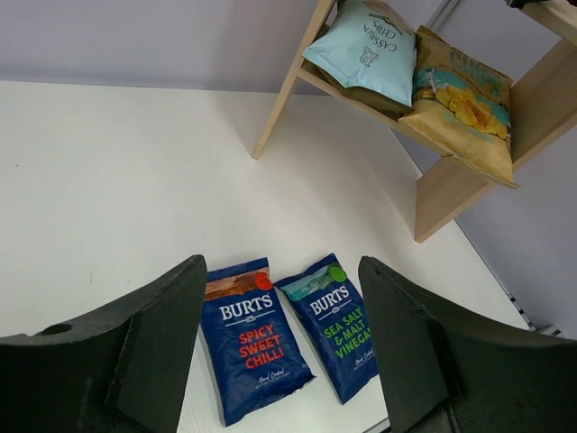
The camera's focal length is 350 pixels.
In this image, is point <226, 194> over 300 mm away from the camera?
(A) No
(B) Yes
B
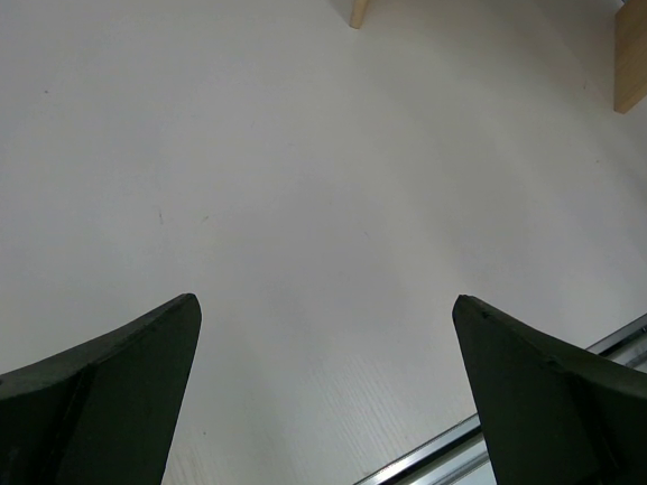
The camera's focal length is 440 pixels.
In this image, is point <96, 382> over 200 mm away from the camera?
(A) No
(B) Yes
A
